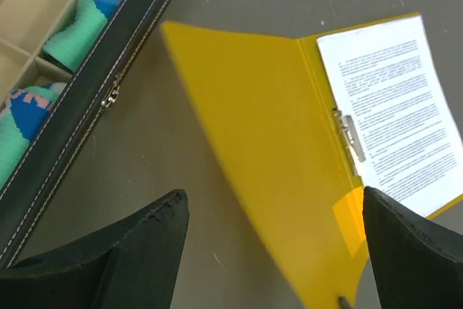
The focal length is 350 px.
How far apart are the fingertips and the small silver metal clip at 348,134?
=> Roughly 363mm
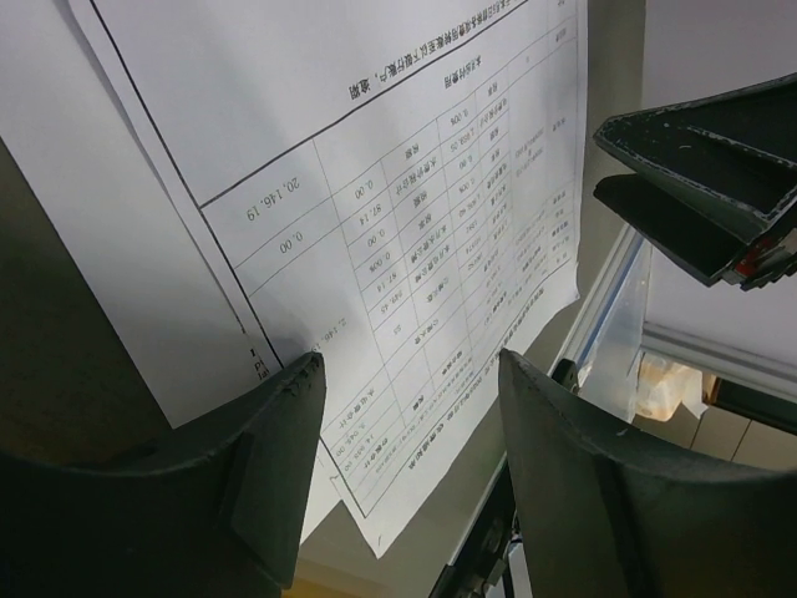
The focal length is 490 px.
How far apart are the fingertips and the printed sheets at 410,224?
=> Roughly 48mm
